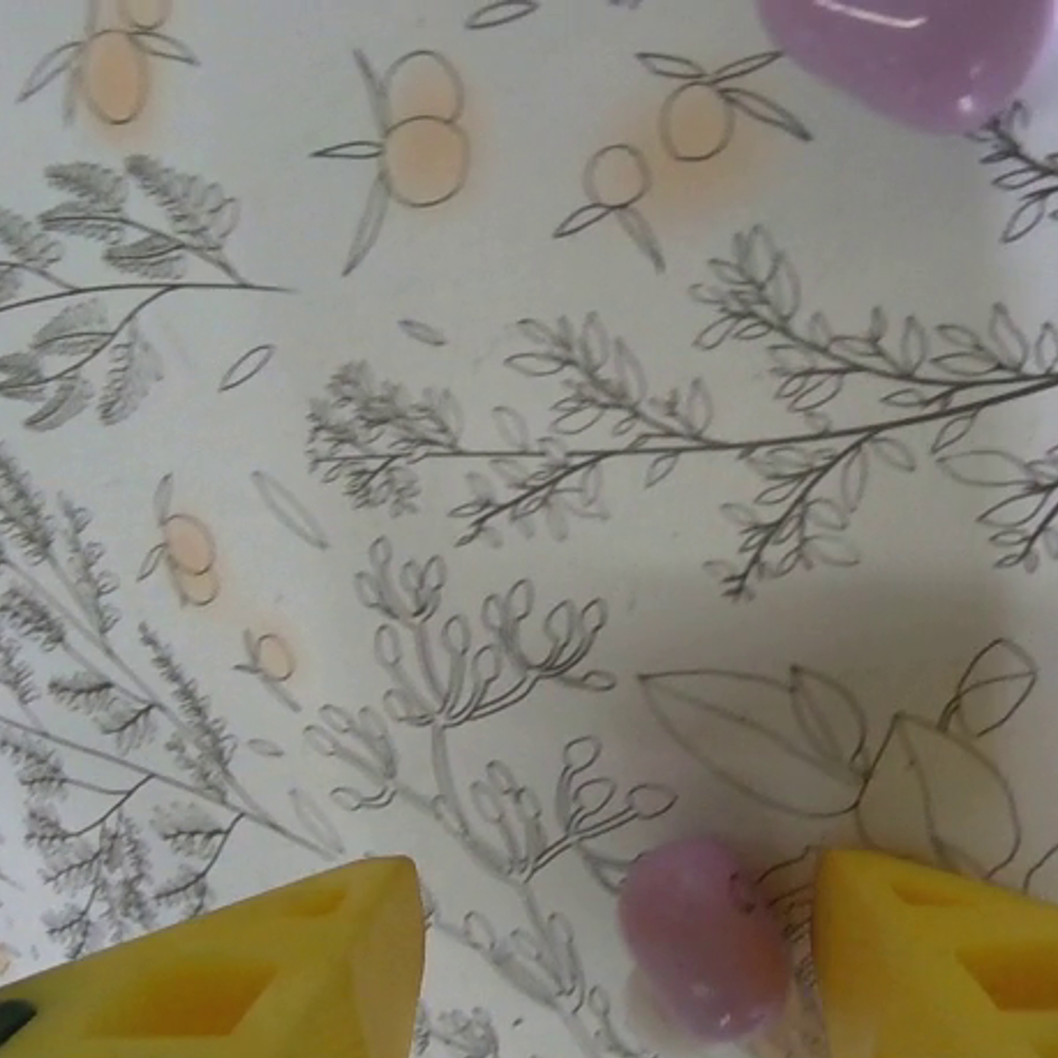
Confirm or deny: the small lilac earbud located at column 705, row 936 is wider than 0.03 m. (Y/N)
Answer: N
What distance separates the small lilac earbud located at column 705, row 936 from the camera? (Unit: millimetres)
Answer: 98 mm
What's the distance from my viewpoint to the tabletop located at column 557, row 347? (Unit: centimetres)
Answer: 9.4 cm
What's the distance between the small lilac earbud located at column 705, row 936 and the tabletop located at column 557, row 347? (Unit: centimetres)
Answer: 6.5 cm
